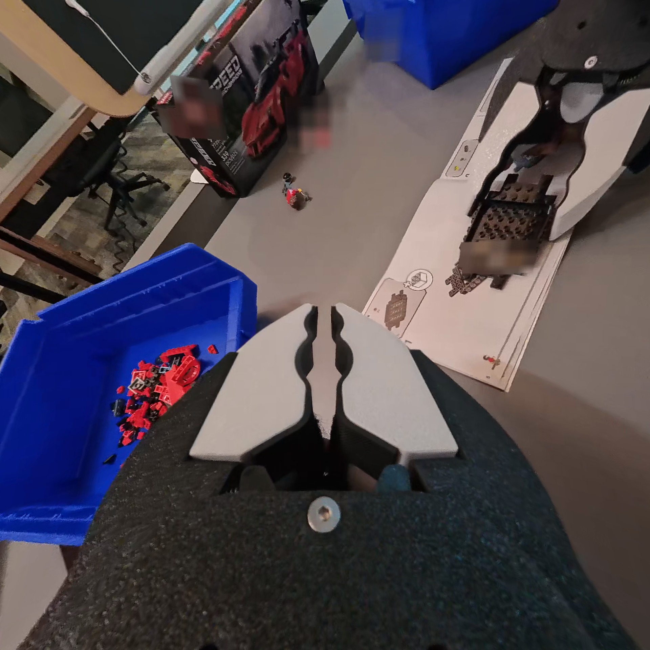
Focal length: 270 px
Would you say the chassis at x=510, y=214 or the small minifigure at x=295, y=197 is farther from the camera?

the small minifigure

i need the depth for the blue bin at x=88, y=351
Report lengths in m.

~0.378 m

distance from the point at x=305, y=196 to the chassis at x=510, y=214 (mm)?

~247 mm

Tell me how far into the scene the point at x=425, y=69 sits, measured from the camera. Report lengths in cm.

~34.9 cm

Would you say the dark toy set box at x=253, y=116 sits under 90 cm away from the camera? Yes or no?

yes

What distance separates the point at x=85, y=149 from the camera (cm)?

~125.7 cm

